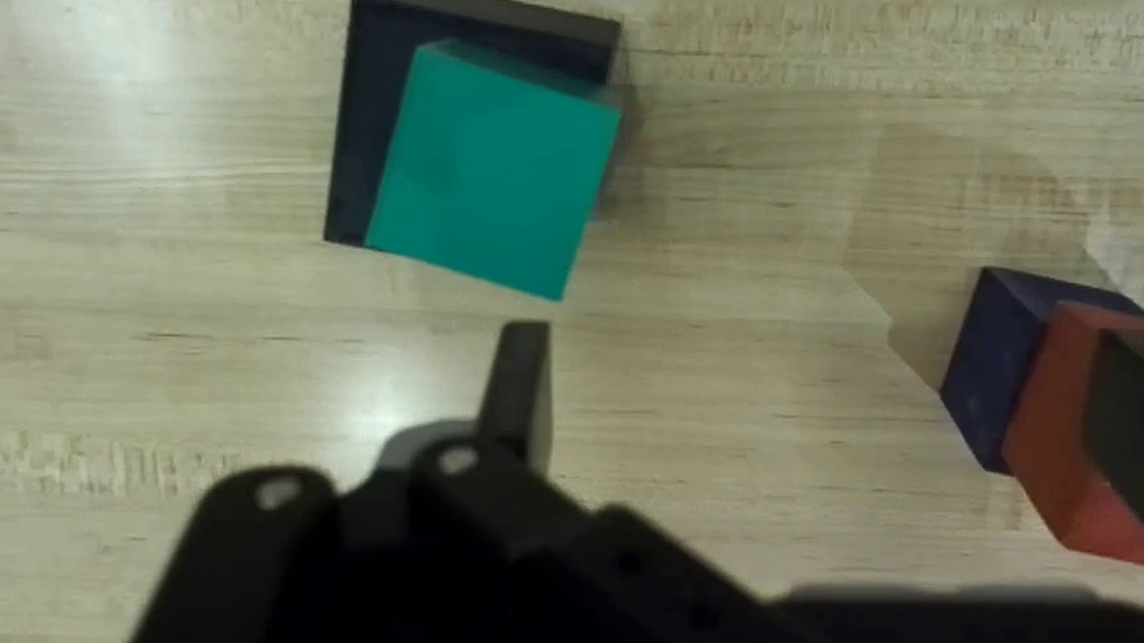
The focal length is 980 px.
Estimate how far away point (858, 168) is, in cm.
32.0
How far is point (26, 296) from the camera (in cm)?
34.7
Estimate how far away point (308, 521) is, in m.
0.100
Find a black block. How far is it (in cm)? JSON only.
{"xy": [410, 14], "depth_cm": 24.1}
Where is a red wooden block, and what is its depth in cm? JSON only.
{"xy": [1089, 519], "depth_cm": 24.0}
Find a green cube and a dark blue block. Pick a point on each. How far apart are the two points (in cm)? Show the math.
Green cube: pixel (507, 127), depth: about 20.6 cm
Dark blue block: pixel (1018, 295), depth: about 30.3 cm
Offset across the image: about 15.0 cm
Depth offset = 30.3 - 20.6 = 9.7 cm
Distance = sqrt(offset across the image^2 + depth offset^2) = sqrt(15.0^2 + 9.7^2) = 17.9 cm
